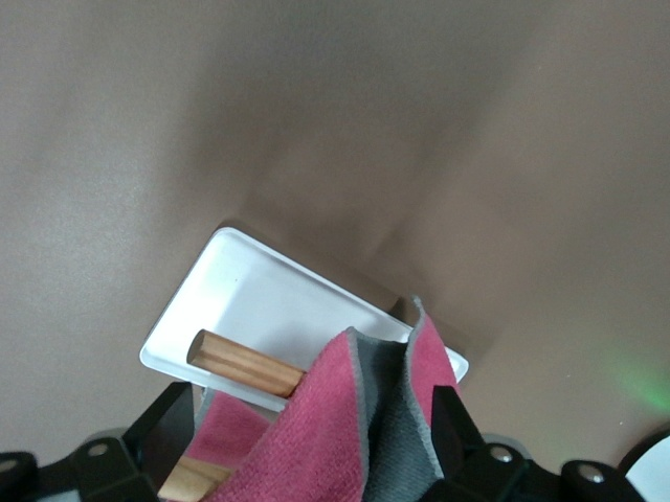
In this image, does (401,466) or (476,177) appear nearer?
(401,466)

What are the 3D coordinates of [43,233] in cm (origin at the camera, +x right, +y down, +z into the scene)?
(-16.3, -1.2, 22.2)

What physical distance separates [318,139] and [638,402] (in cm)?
48.0

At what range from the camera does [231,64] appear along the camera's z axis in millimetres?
220

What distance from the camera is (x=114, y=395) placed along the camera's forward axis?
0.268 meters

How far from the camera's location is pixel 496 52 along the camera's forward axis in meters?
0.264

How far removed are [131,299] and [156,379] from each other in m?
0.061

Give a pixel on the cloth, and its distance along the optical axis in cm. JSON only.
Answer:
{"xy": [345, 418], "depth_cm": 16.9}

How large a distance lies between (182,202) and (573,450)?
0.491m

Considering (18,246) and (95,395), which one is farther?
(95,395)

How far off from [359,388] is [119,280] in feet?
0.525

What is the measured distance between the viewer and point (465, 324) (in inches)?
13.38

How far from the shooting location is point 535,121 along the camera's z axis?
291 millimetres

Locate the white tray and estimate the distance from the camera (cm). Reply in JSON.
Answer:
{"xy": [261, 303], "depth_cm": 27.0}

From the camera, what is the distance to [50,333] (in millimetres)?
241

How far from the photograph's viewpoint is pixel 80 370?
0.255m

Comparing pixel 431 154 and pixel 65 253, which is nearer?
pixel 65 253

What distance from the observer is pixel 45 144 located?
8.19 inches

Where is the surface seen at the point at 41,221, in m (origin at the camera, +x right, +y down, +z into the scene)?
(-0.162, -0.019, 0.219)
